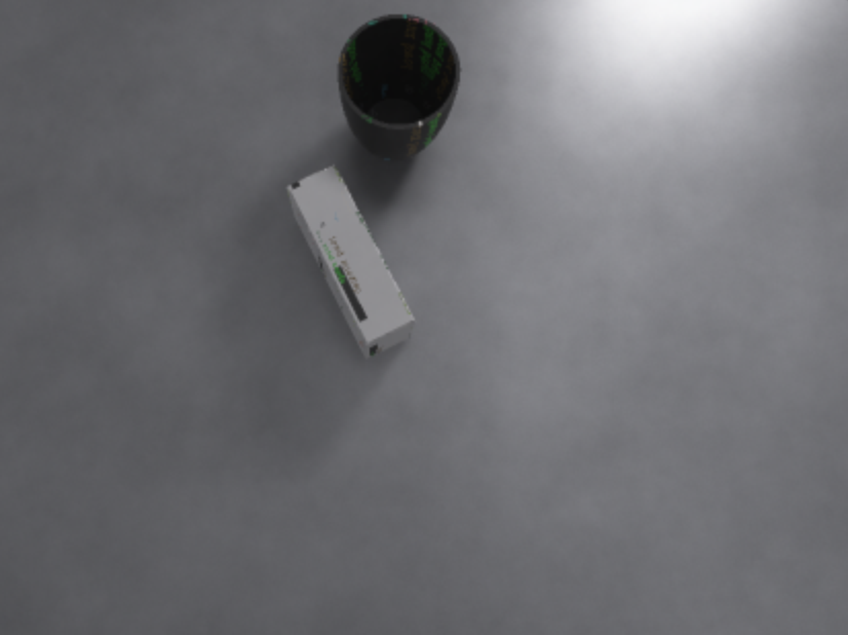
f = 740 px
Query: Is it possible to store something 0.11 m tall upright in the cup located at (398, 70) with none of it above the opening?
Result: no
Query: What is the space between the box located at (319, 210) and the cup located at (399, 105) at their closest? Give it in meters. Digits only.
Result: 0.02
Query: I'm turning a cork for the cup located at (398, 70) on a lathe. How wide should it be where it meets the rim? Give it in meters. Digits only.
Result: 0.05
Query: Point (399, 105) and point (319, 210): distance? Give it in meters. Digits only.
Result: 0.09
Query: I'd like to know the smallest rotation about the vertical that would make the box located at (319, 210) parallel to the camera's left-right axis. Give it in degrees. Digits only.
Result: 63
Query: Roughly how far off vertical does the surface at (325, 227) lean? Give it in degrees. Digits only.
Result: 90
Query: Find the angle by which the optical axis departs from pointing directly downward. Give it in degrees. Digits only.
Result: 13
